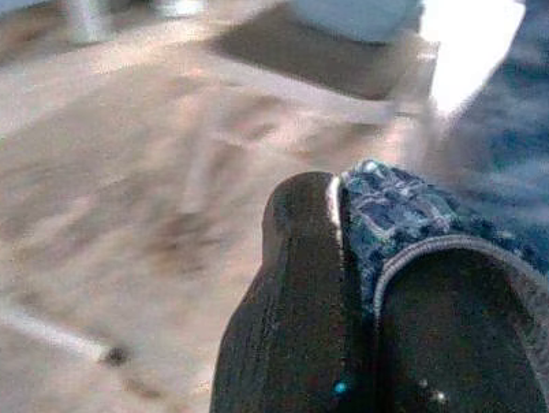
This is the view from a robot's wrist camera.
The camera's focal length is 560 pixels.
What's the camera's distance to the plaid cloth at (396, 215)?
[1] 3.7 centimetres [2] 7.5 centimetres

2

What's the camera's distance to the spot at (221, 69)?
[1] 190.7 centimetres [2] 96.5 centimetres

2

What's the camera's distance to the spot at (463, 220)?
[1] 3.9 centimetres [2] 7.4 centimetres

2

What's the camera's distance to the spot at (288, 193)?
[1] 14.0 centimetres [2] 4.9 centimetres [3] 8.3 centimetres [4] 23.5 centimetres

3

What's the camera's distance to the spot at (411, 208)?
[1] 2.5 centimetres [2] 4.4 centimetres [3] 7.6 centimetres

3

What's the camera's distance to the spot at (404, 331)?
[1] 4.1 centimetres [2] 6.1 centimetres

2

